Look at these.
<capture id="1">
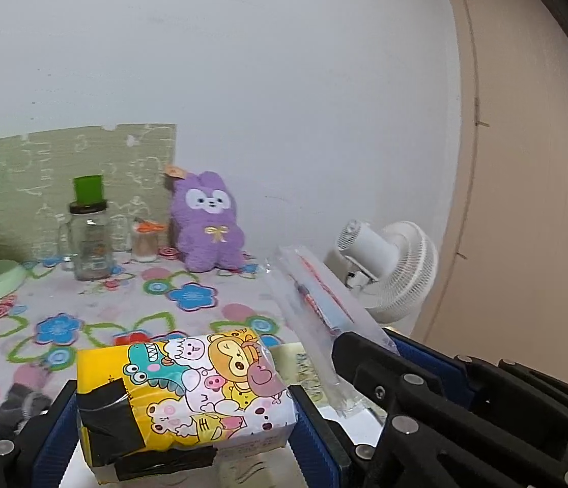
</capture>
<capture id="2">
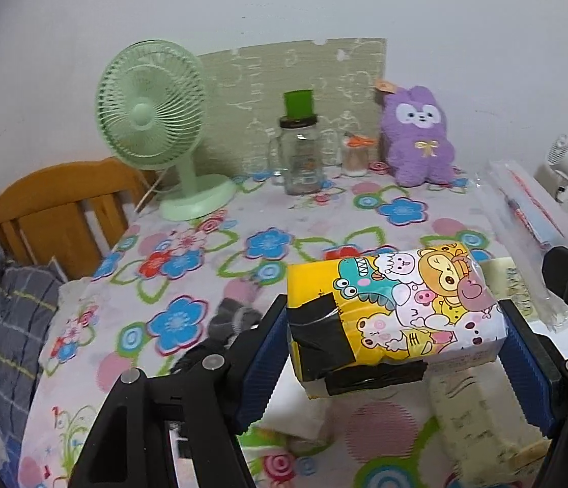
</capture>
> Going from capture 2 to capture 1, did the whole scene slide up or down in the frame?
down
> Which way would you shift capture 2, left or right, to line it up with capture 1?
left
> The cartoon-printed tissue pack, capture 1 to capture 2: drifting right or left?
right
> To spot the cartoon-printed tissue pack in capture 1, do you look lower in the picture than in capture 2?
yes
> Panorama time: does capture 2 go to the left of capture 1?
yes
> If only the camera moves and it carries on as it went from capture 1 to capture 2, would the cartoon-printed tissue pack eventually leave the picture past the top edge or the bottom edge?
the top edge
